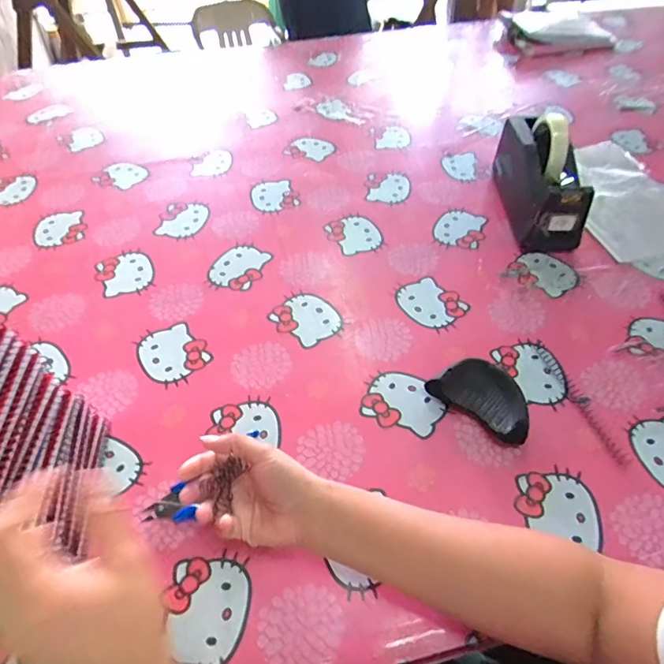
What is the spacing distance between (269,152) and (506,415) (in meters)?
0.593

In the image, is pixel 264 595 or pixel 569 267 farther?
pixel 569 267

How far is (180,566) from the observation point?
395 mm

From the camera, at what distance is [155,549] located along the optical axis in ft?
1.318

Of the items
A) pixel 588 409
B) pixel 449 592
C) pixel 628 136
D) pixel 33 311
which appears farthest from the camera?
pixel 628 136

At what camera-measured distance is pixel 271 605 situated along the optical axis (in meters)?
0.379

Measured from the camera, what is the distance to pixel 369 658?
356 millimetres

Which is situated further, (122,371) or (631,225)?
(631,225)

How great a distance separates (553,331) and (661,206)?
1.138 ft

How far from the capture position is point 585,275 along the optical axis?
60.0cm

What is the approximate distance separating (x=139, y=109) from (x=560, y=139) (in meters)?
0.762

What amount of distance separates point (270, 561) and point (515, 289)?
16.95 inches

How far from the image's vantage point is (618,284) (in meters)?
0.608

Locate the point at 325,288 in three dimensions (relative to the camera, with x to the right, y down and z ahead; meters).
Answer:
(-0.009, -0.057, 0.589)

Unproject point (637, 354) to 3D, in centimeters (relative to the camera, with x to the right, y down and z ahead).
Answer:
(34.9, 2.6, 52.1)

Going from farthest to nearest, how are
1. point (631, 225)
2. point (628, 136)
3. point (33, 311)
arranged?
point (628, 136) > point (631, 225) > point (33, 311)

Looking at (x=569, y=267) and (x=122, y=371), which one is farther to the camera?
(x=569, y=267)

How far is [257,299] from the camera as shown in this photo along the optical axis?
1.910 feet

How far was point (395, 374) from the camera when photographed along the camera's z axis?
508 millimetres

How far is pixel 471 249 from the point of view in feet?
2.071

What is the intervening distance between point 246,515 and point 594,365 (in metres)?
0.408

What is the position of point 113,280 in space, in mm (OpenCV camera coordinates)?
(-288, -68, 602)

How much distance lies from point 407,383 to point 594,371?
0.212 m
